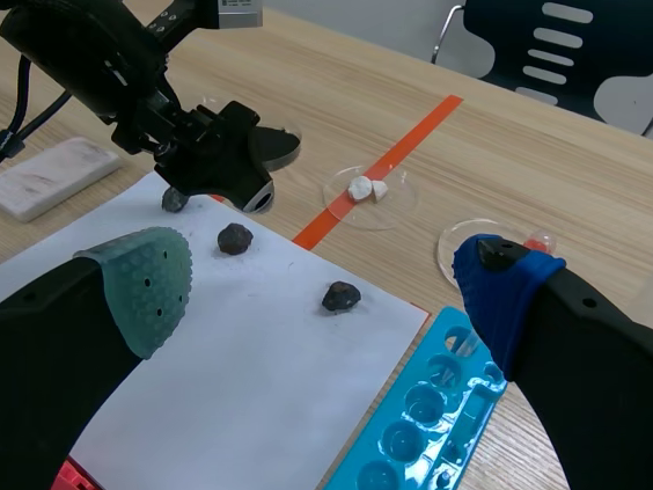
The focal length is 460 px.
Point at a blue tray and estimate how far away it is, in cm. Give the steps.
Position in the image: (419, 426)
Opposite edges: (376, 410), (465, 469)
Apparent size = sqrt((465 - 376)^2 + (469 - 410)^2) = 107 px
Physical size: about 6.2 cm
Depth = focal length * physical size / apparent size = 460 * 6.2 / 107 = 26.7 cm
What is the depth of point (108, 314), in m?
0.096
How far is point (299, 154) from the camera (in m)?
0.483
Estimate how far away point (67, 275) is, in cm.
8.8
